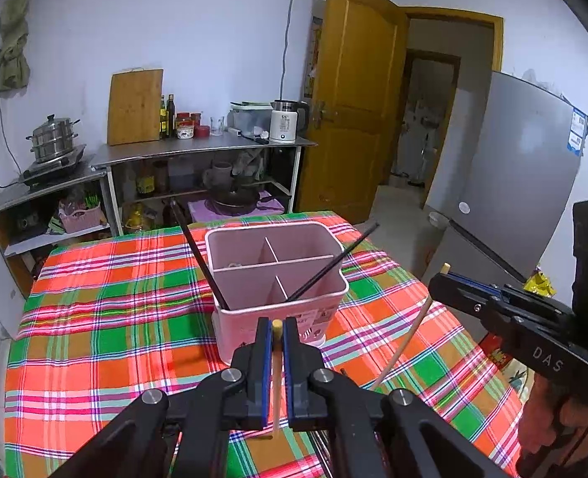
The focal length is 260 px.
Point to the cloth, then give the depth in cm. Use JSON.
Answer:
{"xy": [115, 333], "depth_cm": 27.4}

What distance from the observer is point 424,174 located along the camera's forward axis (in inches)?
144.43

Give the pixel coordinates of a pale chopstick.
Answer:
[276, 383]

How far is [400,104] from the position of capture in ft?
9.506

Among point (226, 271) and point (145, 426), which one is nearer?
point (145, 426)

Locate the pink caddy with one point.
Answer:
(278,300)

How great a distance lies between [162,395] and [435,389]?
364 mm

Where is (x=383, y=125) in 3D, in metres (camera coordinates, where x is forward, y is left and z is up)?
(1.785, -0.710, 0.896)

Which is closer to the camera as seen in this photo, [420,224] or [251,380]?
[251,380]

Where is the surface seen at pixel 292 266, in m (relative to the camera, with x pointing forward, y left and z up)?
(0.286, 0.002, -0.031)

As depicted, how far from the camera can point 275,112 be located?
1.243 meters

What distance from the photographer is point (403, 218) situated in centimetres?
252.5

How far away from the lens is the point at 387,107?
170.3 cm

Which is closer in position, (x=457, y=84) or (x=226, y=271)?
(x=226, y=271)

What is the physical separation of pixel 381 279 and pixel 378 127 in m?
1.669

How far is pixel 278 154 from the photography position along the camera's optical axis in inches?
65.59

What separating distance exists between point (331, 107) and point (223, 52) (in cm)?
76.5

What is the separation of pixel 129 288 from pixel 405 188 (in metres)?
3.777

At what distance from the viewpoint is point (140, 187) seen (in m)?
1.276

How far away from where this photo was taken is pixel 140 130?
1.177 m
